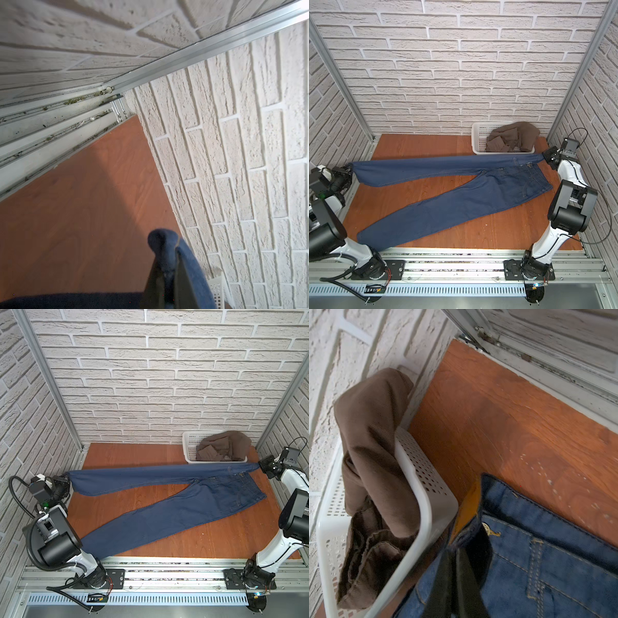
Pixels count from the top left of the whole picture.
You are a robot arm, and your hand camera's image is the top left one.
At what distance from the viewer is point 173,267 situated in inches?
2.94

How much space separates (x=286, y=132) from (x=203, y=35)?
0.982 ft

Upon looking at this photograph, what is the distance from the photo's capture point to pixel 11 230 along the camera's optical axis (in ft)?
0.609

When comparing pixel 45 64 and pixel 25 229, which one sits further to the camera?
pixel 25 229

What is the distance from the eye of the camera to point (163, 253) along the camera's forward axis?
0.256 ft

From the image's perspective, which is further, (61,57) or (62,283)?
(62,283)

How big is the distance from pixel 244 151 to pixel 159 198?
10.54 inches

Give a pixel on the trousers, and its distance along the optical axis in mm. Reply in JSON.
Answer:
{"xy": [166, 241], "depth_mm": 81}

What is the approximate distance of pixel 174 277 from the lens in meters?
0.070

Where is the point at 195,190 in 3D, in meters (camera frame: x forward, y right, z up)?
(0.536, 0.132, -0.108)

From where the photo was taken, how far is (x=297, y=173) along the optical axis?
0.426 m

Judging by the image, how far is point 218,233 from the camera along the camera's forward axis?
0.585m

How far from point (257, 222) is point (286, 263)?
199 millimetres

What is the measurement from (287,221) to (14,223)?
64.0 centimetres

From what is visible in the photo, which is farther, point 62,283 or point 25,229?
point 62,283

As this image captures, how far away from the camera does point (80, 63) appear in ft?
0.581

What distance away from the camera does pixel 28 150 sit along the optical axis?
245 millimetres

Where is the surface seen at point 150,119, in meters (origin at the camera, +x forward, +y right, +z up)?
(0.485, -0.008, 0.088)
